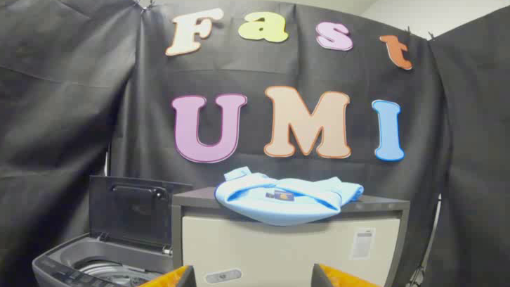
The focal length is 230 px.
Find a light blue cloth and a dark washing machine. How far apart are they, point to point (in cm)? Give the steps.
Light blue cloth: at (316, 198), depth ≈ 31.3 cm
Dark washing machine: at (109, 260), depth ≈ 53.8 cm
Offset across the image ≈ 58.6 cm
Depth offset = 53.8 − 31.3 = 22.5 cm
Total distance = √(offset across the image² + depth offset²) = √(58.6² + 22.5²) = 62.8 cm
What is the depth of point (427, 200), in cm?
87.9
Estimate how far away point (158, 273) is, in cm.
54.0
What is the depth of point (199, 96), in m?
0.851
